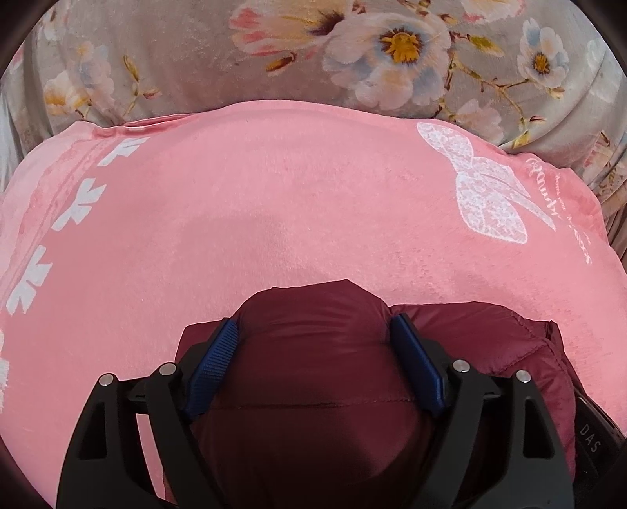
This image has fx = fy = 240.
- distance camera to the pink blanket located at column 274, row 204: 222 mm.
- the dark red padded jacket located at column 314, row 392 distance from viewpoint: 83 mm.
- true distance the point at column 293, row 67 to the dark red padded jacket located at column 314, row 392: 418 mm.
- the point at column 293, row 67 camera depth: 301 mm.
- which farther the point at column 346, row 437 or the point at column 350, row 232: The point at column 350, row 232.
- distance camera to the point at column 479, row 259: 185 mm.
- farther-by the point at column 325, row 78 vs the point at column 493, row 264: 142 mm.
